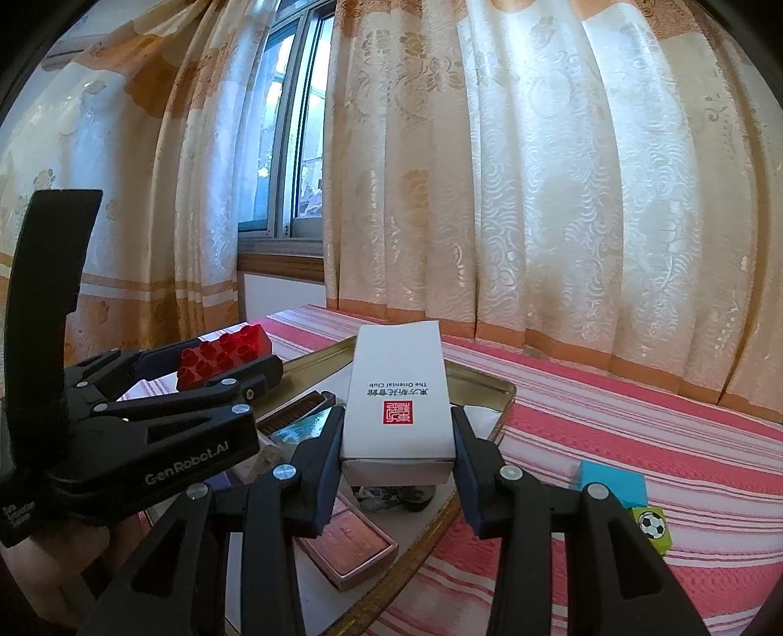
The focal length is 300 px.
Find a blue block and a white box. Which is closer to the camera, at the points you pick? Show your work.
Blue block: at (626, 484), depth ≈ 15.8 cm
White box: at (398, 433), depth ≈ 10.3 cm
Depths: 10.3 < 15.8
Closer: white box
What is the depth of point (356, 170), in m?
0.51
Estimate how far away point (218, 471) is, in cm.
8.7
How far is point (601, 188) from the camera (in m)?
0.32
